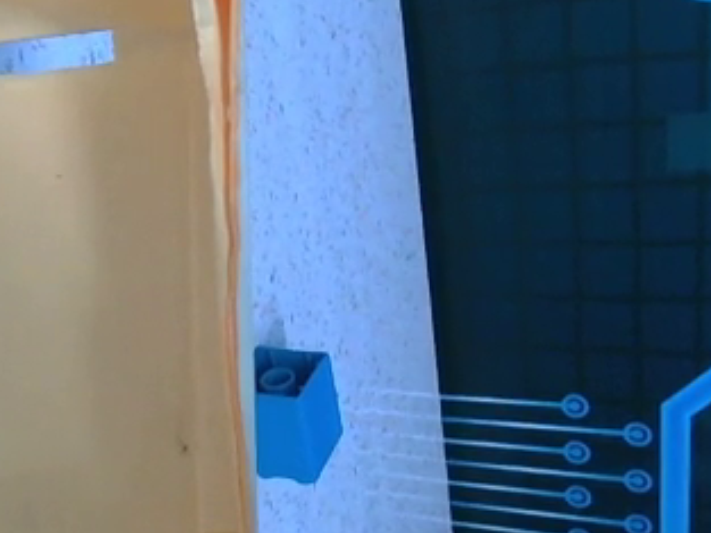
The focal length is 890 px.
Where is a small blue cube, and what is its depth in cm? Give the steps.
Position in the image: (298, 416)
Endpoints: (298, 352), (298, 481)
Size in pixels = 481 - 352 = 129 px
True size: about 4.9 cm
Distance = focal length * true size / size in pixels = 890 * 4.9 / 129 = 33.8 cm
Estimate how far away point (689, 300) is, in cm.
54.3
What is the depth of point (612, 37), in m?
0.506
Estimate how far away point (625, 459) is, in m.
0.599
